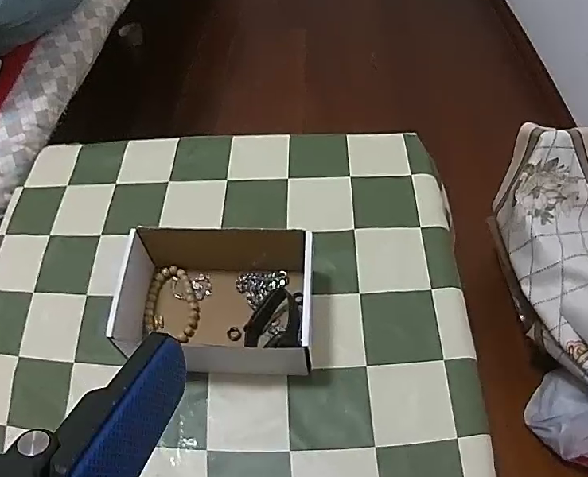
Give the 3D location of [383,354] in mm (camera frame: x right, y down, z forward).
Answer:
(85, 114, 464)

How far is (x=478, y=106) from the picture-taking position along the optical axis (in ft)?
4.37

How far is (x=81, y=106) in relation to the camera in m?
1.42

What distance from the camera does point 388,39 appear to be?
1.55 metres

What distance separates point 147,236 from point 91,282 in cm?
10.6

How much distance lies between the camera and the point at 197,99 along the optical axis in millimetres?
1401

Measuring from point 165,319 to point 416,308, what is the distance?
0.26 metres

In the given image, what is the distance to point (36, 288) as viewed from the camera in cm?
52.6

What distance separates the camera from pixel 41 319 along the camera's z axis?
0.50 metres

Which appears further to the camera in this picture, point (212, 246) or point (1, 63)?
point (1, 63)

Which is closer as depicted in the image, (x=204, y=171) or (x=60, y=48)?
(x=204, y=171)

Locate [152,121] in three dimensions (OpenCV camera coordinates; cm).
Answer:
(-41.9, -32.8, 135.7)

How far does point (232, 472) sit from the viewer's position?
406mm

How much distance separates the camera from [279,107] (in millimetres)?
1360

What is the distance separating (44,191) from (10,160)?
0.405ft

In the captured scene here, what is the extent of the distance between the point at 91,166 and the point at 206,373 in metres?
0.34

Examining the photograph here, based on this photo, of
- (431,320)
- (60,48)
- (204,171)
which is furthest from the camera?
(60,48)
